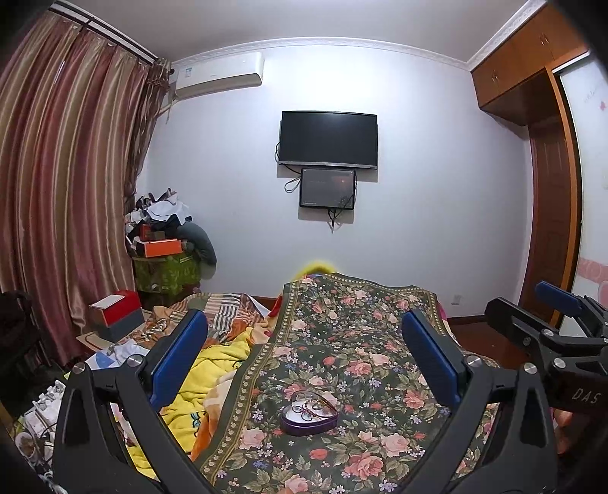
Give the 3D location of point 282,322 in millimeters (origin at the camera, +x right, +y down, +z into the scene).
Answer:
(-83, 284, 831)

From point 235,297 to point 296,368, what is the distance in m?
0.83

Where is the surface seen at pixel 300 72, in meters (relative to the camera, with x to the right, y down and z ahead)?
(-0.036, -1.477, 1.605)

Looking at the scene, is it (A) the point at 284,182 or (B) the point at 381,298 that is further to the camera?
(A) the point at 284,182

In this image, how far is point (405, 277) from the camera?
1780mm

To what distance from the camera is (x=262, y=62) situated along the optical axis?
154.7 centimetres

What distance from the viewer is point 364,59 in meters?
1.53

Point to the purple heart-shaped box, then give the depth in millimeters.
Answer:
(308,414), 342 millimeters

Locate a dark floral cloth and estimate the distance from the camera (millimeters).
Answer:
(353, 437), 301 millimeters

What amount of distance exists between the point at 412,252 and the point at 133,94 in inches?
112.23

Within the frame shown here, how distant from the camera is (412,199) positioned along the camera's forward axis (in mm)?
1681

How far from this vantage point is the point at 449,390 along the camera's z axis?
6.4cm

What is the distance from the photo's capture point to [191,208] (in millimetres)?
1849

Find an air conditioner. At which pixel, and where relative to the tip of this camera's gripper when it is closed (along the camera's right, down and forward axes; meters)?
[216,76], offset (-0.766, -1.501, 1.403)

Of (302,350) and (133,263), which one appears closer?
(302,350)

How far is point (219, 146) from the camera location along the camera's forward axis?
1.76m

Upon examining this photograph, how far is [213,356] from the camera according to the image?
571 mm

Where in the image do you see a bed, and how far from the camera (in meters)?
[342,341], 0.656 meters

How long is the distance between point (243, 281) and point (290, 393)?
1.56 m

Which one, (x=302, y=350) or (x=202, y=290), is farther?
(x=202, y=290)

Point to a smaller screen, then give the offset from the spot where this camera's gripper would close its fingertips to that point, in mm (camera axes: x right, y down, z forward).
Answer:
(327, 189), offset (165, -443, 1530)

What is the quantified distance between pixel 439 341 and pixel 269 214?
177.7cm

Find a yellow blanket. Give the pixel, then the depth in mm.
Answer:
(212, 379), 493 mm
